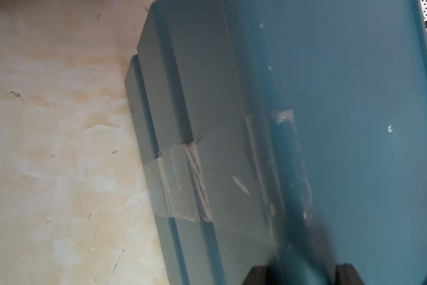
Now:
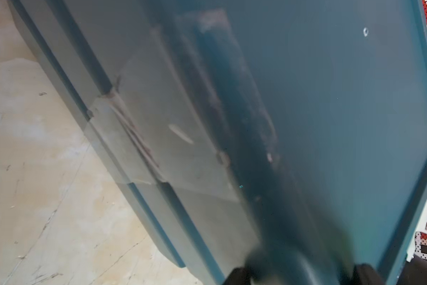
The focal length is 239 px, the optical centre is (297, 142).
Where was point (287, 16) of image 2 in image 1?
[333, 121]
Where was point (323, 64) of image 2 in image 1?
[358, 147]
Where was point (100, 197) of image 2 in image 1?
[157, 236]
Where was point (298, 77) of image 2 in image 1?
[343, 164]
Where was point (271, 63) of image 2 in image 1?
[325, 160]
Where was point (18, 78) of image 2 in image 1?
[97, 141]
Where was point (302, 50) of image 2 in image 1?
[344, 142]
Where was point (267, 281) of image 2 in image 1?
moved
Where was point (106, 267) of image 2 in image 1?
out of view
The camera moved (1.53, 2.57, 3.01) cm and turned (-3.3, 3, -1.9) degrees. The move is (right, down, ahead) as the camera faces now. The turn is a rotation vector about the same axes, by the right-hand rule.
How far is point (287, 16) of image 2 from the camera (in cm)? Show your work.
Same point in image 1: (333, 121)
Lens distortion: small, but non-square pixels can throw off triangulation
Depth ≈ 8.3 cm
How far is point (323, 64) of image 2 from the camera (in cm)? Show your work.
Same point in image 1: (358, 147)
Lens distortion: small, but non-square pixels can throw off triangulation
Depth ≈ 9.7 cm
